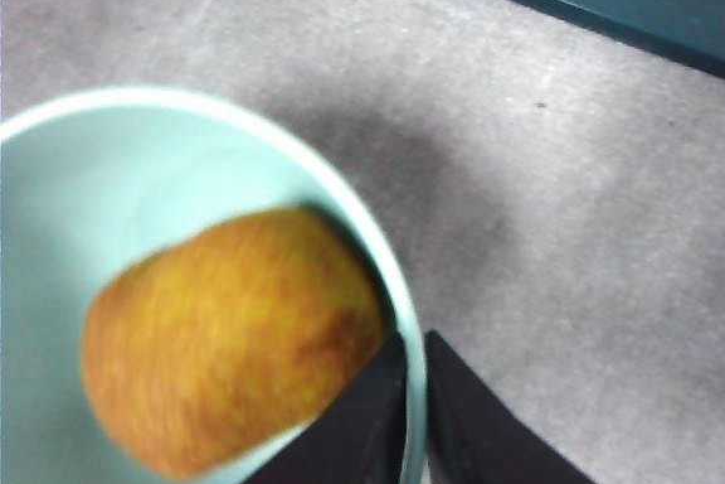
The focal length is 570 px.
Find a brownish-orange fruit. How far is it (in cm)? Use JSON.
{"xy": [224, 339], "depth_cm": 10.7}
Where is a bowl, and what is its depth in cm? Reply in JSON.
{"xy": [116, 173], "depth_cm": 15.0}
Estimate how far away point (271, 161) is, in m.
0.141
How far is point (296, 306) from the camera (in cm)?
11.2
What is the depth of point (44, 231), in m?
0.149
